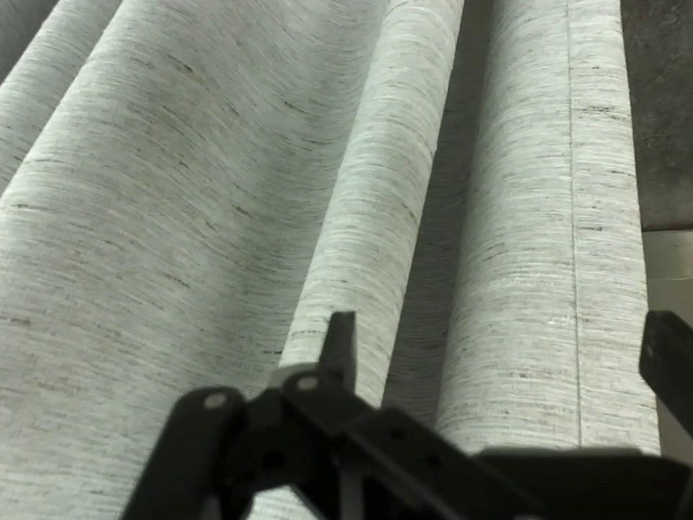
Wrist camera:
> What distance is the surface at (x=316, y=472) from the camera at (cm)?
11.8 centimetres
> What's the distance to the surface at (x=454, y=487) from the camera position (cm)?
7.7 centimetres
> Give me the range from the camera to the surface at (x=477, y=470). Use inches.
3.2 inches
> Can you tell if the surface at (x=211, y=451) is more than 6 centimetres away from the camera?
Yes
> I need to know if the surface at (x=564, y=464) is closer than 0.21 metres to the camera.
Yes
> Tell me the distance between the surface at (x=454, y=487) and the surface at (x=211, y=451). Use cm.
4.4 centimetres
